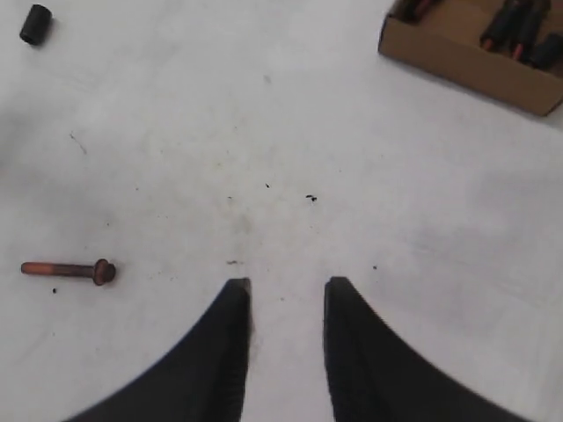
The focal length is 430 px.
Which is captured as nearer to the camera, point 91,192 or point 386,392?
point 386,392

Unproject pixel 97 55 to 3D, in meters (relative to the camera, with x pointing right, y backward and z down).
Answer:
(-0.171, -0.392, -0.124)

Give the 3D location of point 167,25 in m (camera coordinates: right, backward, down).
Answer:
(-0.109, -0.399, -0.154)

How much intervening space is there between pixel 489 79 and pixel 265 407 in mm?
300

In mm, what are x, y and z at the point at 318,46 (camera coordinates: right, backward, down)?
(30, -388, -132)

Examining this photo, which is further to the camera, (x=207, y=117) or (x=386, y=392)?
(x=207, y=117)

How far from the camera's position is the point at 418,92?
1.218 ft

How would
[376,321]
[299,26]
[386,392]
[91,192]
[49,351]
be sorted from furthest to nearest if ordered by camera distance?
[299,26] > [91,192] > [49,351] > [376,321] > [386,392]

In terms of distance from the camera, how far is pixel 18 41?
1.310 feet

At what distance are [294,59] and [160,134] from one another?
135mm

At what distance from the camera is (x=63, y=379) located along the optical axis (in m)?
0.312

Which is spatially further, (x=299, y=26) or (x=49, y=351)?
(x=299, y=26)

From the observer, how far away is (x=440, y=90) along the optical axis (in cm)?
37.1

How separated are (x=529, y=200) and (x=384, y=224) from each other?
115 mm

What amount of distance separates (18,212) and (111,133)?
3.79 inches

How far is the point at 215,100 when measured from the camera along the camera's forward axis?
1.230ft

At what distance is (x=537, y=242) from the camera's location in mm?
329

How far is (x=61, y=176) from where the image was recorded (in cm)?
35.9

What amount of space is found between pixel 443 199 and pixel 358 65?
13.8 cm

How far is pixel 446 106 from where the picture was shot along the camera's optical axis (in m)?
0.366

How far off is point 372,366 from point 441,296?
26.8 centimetres

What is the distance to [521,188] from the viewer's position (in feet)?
1.124

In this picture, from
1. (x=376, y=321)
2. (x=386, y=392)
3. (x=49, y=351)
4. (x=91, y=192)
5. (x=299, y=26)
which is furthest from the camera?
(x=299, y=26)
